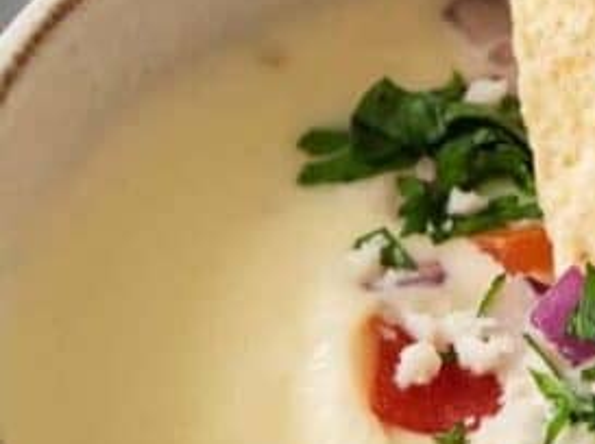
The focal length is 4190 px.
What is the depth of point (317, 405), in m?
0.388
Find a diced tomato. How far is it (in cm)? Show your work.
Location: (426, 397)
Edges: (373, 362), (493, 414)
Size in the image = √((493 - 373)² + (414 - 362)²) = 131 px
True size ≈ 1.2 cm
Depth = focal length · true size / size in the image = 4190 · 1.2 / 131 = 38.4 cm
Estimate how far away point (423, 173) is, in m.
0.419
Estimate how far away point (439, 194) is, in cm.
41.4
